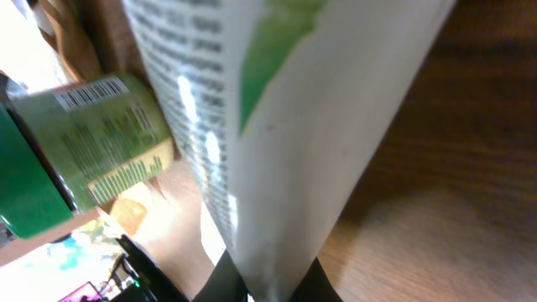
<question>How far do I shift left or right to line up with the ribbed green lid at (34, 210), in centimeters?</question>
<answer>10.3 cm to the left</answer>
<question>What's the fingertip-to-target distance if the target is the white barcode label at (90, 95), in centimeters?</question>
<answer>11.9 cm</answer>
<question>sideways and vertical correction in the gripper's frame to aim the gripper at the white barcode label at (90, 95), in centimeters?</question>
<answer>9.1 cm to the left and 3.9 cm up</answer>
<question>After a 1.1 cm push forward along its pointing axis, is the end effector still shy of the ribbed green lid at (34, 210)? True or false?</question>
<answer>True</answer>
